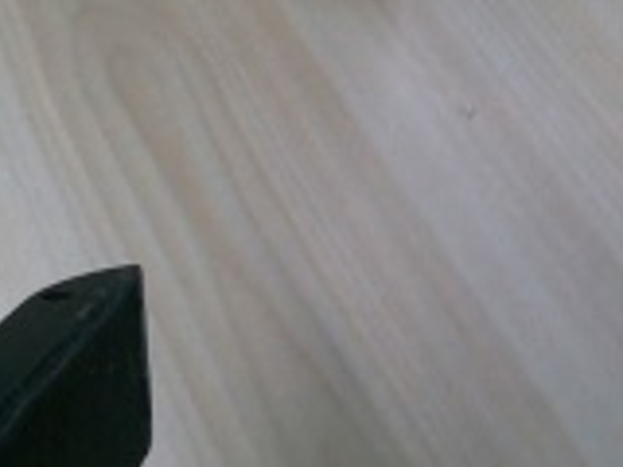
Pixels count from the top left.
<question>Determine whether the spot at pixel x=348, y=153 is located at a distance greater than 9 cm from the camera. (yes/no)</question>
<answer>yes</answer>
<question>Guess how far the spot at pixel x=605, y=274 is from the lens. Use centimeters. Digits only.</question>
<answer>16.2</answer>
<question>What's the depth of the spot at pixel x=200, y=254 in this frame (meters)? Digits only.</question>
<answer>0.169</answer>
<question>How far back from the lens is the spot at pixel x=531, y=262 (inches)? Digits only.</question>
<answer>6.4</answer>
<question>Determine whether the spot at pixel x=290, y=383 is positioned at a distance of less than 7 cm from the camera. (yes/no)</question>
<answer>no</answer>
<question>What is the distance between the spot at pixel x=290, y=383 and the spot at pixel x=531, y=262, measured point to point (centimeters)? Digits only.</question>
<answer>5.2</answer>
